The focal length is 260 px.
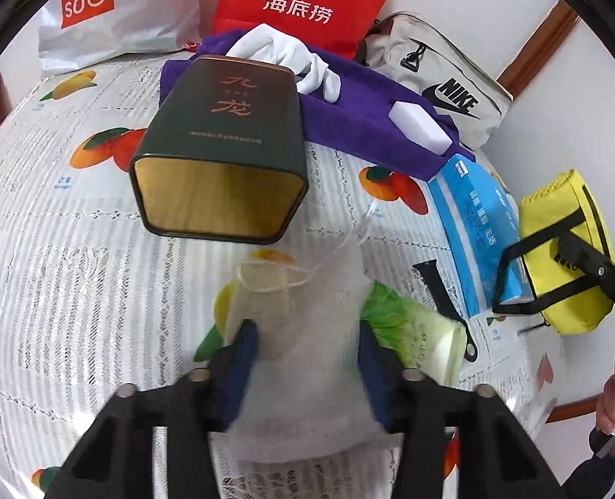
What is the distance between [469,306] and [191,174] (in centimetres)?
22.6

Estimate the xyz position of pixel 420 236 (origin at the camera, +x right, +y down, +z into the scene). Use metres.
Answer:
(0.100, -0.013, 0.211)

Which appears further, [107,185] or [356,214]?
[356,214]

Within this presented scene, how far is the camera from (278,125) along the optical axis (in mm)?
112

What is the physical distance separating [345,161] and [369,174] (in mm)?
25

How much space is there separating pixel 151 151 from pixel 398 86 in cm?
40.4

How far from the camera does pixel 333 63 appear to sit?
0.31 meters

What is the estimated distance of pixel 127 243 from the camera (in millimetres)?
118

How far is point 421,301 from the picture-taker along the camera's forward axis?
0.17 meters

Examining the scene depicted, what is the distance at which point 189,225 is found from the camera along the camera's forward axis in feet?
0.41

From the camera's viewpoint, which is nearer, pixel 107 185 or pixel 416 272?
pixel 107 185

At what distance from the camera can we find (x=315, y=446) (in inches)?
3.87

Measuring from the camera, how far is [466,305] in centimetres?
19.1

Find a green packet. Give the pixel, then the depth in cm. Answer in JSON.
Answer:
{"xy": [414, 330], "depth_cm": 11.8}

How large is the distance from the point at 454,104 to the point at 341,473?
1.734ft

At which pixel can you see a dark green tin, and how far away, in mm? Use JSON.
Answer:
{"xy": [221, 148], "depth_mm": 93}

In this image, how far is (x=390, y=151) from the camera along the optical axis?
0.23m

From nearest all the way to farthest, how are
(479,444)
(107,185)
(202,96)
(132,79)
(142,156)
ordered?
1. (479,444)
2. (142,156)
3. (202,96)
4. (107,185)
5. (132,79)

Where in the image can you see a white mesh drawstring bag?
[305, 347]

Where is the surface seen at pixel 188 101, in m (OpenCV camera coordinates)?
(-0.058, -0.074, 0.100)
